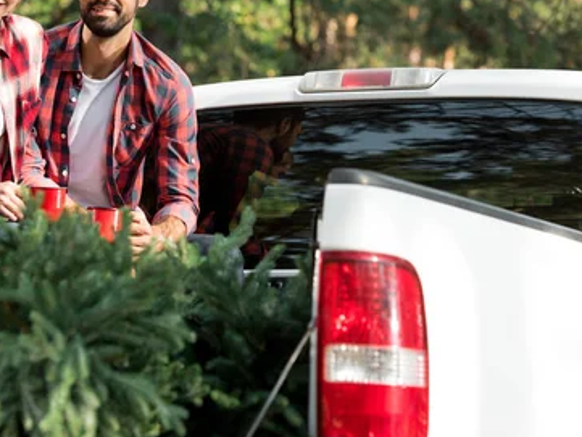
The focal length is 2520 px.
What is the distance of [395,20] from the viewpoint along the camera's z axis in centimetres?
3505

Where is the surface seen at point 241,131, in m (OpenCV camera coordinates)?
(-0.17, -0.29, 8.33)

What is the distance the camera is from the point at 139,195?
8.07 metres

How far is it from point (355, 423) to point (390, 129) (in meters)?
3.19

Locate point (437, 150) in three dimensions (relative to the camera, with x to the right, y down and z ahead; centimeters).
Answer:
(45, -21, 767)

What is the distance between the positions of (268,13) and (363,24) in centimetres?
1027

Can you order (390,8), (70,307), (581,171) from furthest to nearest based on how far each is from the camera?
(390,8) → (581,171) → (70,307)

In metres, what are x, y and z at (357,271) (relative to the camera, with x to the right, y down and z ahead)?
(0.12, 0.10, 4.68)

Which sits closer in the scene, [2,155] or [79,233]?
[79,233]

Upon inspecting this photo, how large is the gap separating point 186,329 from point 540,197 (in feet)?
9.70

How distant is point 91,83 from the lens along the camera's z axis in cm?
818

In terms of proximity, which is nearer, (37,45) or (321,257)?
(321,257)

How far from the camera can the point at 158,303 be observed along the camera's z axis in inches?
192

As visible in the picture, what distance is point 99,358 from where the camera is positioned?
4451mm

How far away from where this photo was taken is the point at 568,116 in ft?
24.2

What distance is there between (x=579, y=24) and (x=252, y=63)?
4.80 metres

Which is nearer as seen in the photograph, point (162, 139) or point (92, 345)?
point (92, 345)

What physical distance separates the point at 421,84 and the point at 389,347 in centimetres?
307

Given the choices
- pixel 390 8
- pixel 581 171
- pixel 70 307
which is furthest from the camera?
pixel 390 8

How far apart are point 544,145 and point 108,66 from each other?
1569 millimetres

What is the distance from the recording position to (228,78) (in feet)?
108

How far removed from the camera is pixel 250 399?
487cm

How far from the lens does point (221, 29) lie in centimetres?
3014
